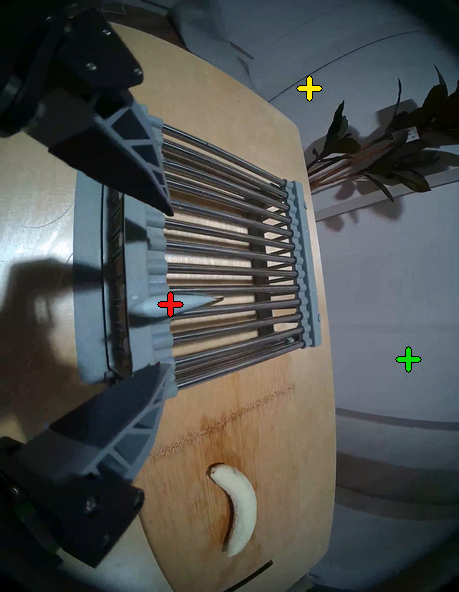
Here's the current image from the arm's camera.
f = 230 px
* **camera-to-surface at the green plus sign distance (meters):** 1.097
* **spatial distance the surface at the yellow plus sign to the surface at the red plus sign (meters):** 2.295
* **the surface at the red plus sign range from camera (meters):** 0.119
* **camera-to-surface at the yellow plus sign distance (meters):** 1.564
